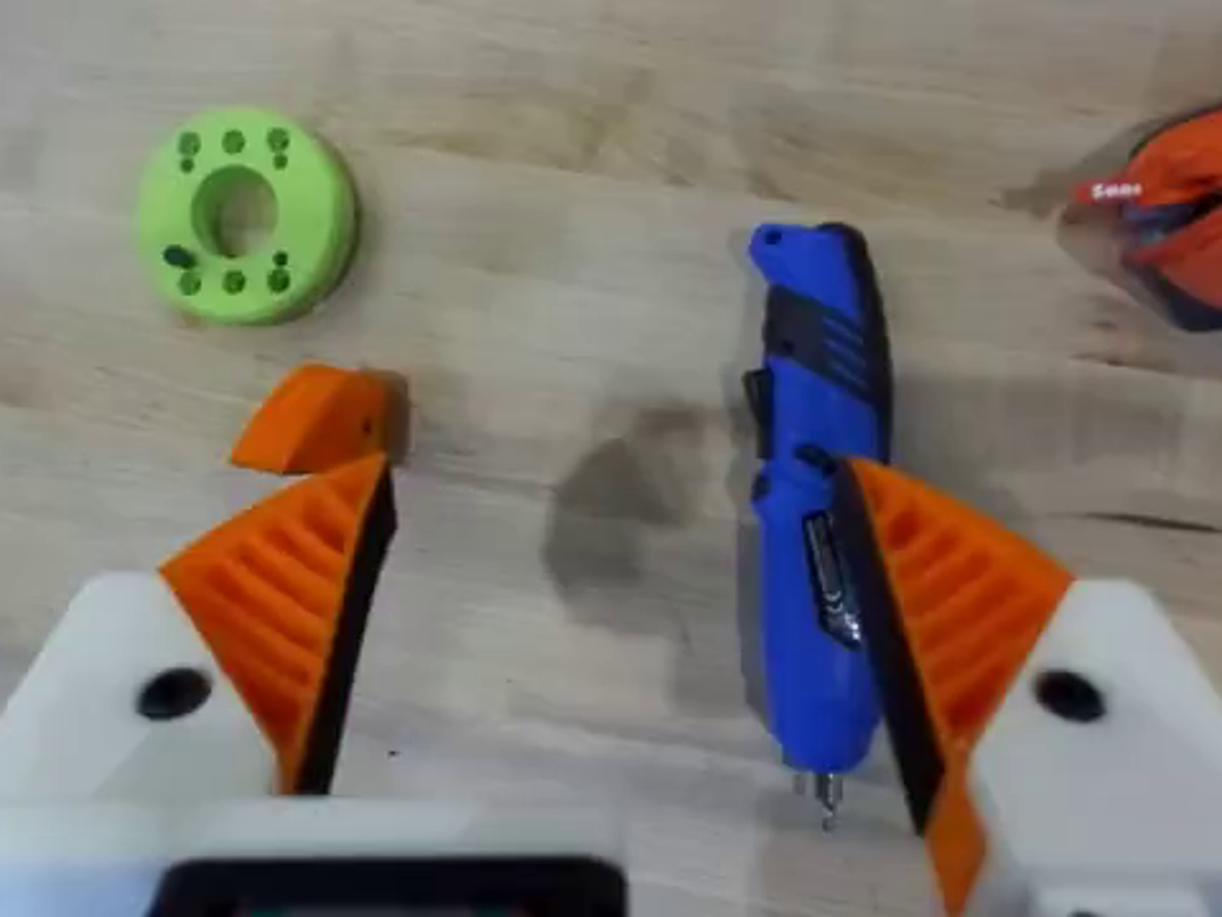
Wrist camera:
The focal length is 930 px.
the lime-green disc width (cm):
8.9
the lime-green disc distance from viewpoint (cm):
38.3
